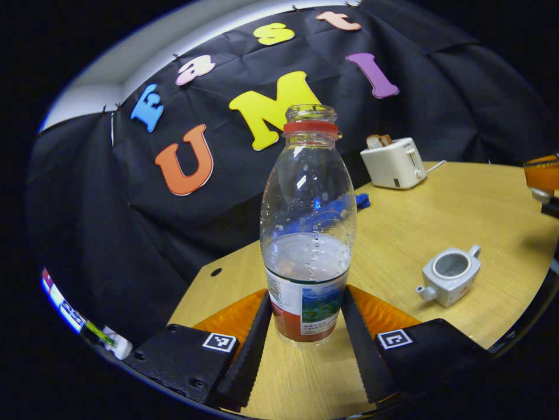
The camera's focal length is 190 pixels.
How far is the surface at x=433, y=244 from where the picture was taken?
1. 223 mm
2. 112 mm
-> 1
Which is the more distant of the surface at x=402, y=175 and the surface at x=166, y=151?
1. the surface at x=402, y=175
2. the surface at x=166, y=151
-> 2
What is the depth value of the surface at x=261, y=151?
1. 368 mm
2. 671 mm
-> 2
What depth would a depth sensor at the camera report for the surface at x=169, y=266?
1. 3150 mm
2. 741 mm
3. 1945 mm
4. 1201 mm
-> 2
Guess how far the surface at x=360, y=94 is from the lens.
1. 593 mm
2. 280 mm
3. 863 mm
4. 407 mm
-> 1
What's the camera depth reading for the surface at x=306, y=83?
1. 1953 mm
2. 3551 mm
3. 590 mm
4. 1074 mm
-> 3
